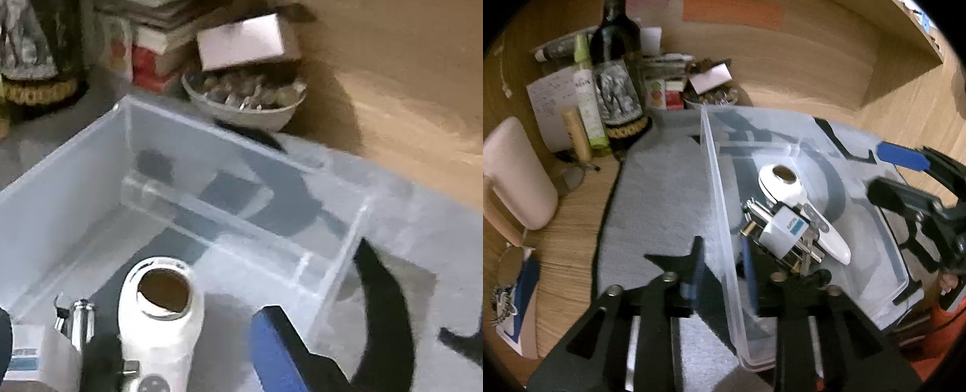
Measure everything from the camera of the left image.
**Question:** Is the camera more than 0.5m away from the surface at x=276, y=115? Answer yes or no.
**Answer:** No.

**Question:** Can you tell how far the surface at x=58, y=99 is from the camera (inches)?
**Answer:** ~13.0in.

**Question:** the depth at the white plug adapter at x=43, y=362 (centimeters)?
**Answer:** ~15.7cm.

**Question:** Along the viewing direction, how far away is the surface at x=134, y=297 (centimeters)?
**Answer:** ~20.8cm.

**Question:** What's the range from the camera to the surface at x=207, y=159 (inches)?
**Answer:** ~10.6in.

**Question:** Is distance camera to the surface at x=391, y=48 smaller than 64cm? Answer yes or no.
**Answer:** Yes.

